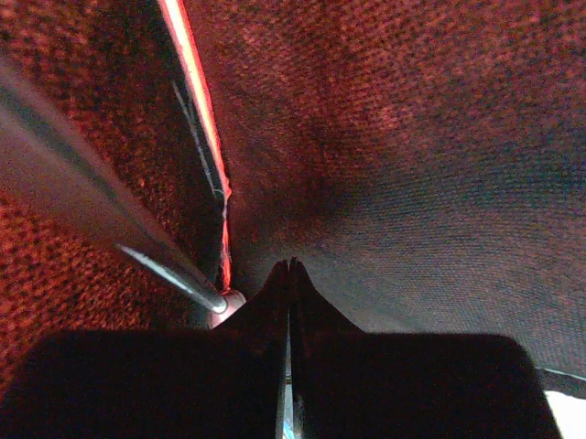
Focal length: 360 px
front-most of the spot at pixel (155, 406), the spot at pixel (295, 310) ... the spot at pixel (155, 406)
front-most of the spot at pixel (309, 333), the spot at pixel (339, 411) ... the spot at pixel (339, 411)
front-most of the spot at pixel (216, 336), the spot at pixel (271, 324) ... the spot at pixel (216, 336)
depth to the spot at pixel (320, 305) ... 9.6 cm
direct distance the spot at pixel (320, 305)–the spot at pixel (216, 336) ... 6.4 cm
